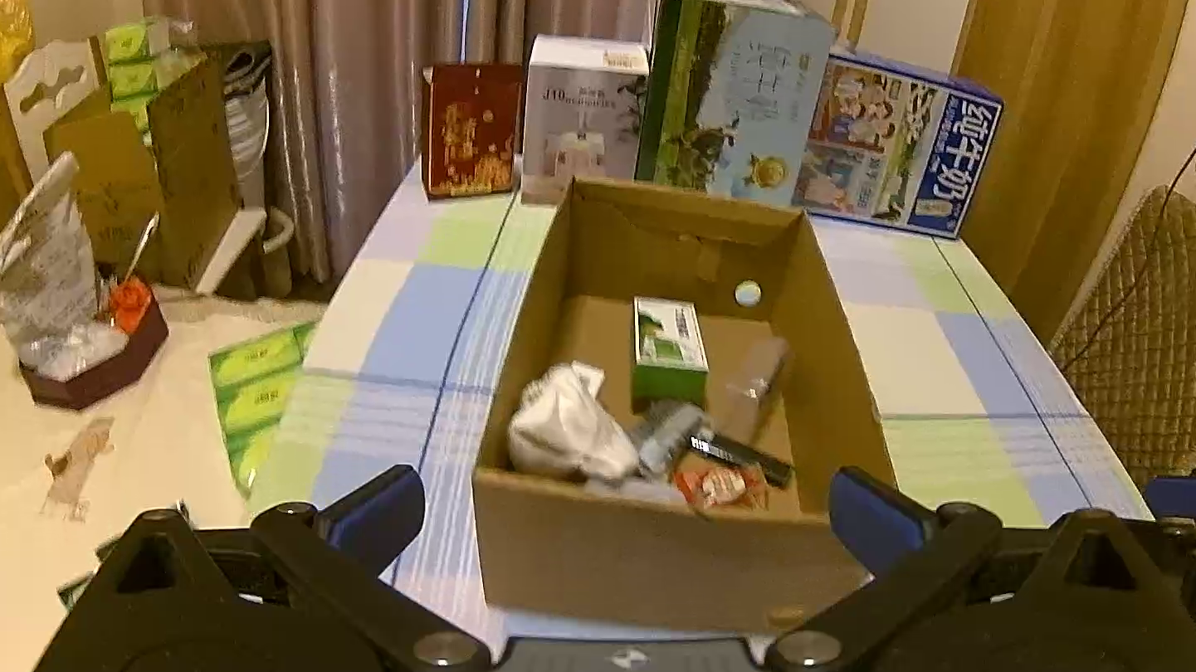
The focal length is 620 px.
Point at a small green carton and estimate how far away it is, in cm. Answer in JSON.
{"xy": [669, 368], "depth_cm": 46.6}
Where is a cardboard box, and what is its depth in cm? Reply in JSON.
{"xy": [900, 140], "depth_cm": 74.0}
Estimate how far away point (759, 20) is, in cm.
60.9
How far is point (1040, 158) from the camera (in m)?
0.86
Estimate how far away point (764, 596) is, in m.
0.31
